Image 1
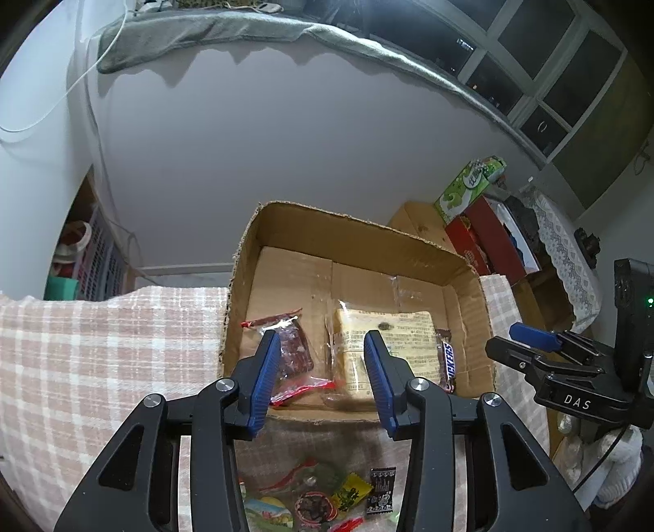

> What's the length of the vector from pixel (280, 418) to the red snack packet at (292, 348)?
5.7 cm.
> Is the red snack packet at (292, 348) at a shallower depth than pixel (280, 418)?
No.
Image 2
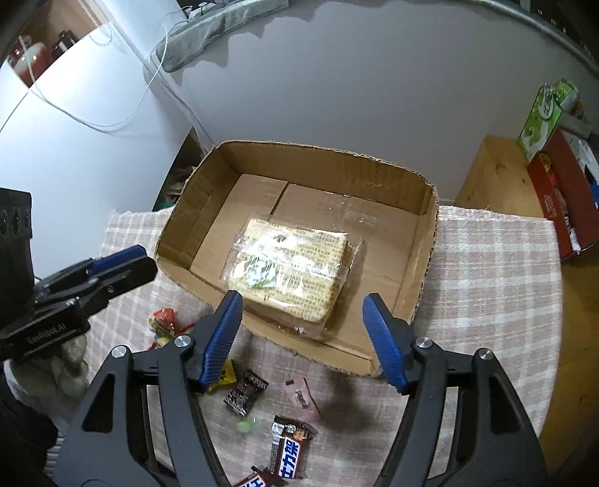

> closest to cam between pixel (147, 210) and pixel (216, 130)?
Pixel (147, 210).
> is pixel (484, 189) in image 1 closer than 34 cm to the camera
No.
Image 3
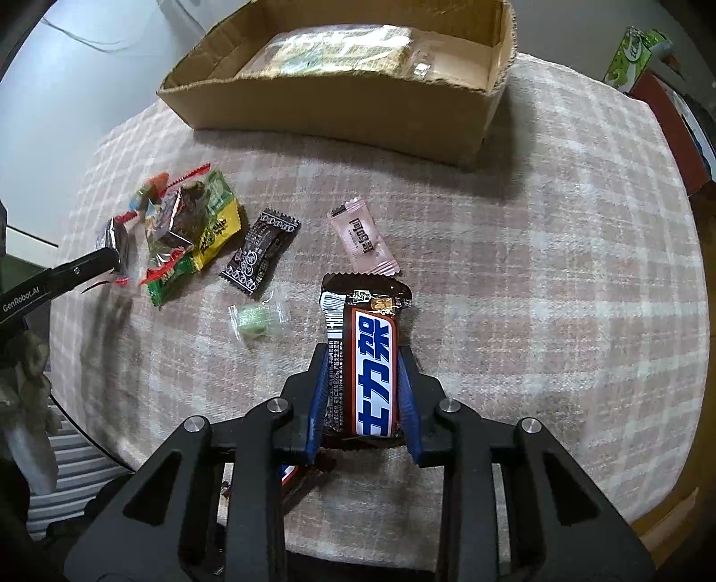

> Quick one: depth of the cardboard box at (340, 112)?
12.8 cm.
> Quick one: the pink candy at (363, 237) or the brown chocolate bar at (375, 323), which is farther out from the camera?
The pink candy.
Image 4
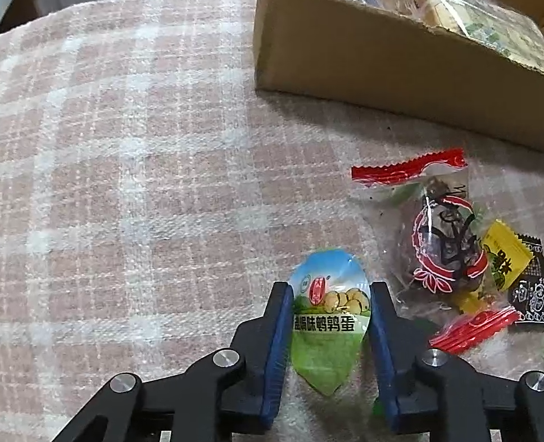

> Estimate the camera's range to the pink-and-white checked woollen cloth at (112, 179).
13.6 cm.
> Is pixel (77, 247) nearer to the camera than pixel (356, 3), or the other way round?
Pixel (356, 3).
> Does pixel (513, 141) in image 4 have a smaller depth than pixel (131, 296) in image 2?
Yes.
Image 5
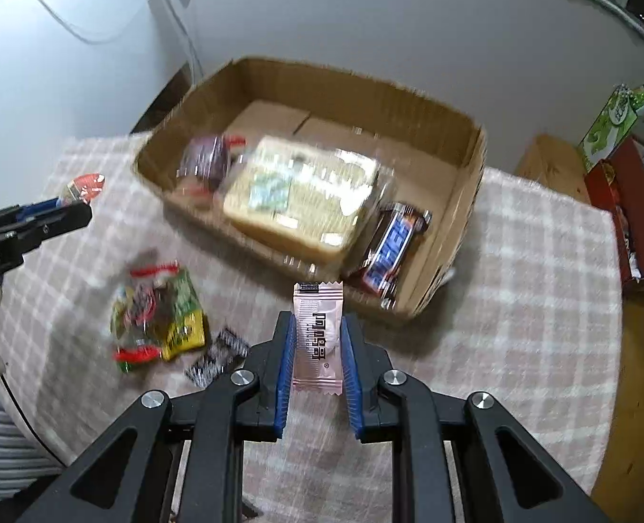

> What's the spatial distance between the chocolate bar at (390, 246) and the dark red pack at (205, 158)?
16.6 cm.
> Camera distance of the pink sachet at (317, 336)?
10.8 cm.
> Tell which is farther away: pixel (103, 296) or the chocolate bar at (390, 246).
Pixel (103, 296).
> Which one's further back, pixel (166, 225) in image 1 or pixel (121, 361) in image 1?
Pixel (166, 225) in image 1.
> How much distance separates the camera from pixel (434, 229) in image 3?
14.0 cm.
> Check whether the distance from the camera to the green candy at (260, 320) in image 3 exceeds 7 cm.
Yes.
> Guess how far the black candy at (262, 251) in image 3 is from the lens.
14.4 cm.
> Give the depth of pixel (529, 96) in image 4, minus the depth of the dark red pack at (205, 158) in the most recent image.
-10.2 cm.
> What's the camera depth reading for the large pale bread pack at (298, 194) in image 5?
20.0 cm.
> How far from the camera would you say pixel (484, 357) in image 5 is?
18.5 cm.
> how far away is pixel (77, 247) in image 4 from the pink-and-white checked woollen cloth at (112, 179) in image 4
3.2 cm.
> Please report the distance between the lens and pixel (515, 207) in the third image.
13.4 cm.
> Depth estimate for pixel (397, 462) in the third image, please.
11.7 cm.
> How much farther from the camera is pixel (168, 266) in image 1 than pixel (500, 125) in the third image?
66.5 cm.
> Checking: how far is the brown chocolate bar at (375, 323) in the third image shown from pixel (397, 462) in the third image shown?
7.6 cm.
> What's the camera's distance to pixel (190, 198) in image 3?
15.4 cm.
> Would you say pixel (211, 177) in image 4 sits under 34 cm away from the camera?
Yes.
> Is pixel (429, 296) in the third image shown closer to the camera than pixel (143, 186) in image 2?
Yes.
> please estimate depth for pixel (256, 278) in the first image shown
23.3 cm.
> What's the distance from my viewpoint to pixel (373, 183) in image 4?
13.6 cm.
